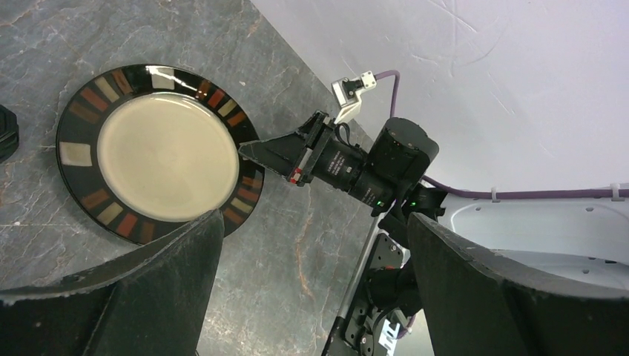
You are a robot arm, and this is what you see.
What's the spacing between the jaw tips and the dark plate near x=127, y=83? Use a full sentence.
=> Measured from the fingertips, the dark plate near x=127, y=83 is 32 cm away.
